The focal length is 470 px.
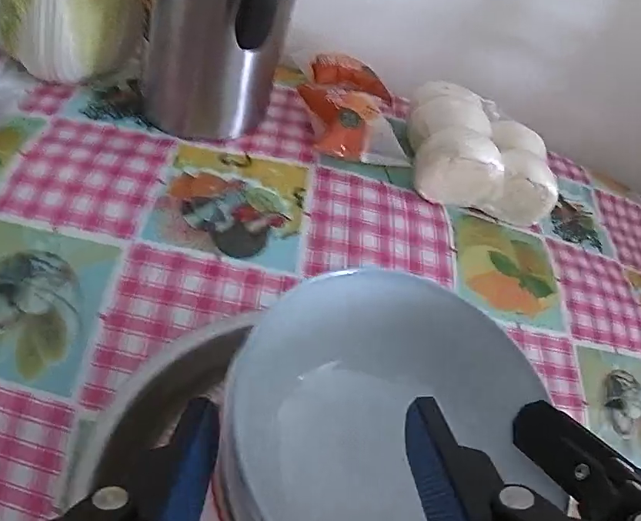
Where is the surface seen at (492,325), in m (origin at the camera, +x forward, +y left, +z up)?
(0.161, -0.062, -0.023)

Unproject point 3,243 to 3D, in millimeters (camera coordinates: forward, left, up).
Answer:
(283, 226, 15)

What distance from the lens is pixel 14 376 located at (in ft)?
0.76

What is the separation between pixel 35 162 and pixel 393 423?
343 mm

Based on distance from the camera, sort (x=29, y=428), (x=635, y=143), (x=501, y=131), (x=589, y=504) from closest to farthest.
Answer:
(x=589, y=504)
(x=29, y=428)
(x=501, y=131)
(x=635, y=143)

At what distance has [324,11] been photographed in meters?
0.50

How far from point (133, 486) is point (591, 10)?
640mm

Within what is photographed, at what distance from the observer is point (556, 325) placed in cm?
38.1

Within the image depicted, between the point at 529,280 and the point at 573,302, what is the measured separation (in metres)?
0.05

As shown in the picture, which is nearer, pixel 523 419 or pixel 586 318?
pixel 523 419

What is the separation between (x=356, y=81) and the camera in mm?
465

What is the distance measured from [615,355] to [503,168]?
209 mm

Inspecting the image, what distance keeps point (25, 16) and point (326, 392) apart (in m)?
0.40

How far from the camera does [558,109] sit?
572 mm

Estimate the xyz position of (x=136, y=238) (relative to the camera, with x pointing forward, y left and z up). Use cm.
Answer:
(31.7, 13.0, 1.7)

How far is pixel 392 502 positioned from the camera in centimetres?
13.1

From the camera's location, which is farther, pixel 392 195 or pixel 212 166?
pixel 392 195

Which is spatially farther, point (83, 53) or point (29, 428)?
point (83, 53)

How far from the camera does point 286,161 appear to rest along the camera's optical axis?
409 millimetres

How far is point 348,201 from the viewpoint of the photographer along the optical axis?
0.40 m

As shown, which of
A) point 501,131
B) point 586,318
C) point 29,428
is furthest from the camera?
point 501,131

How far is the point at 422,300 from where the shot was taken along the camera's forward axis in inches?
6.33

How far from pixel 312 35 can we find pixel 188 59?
223mm
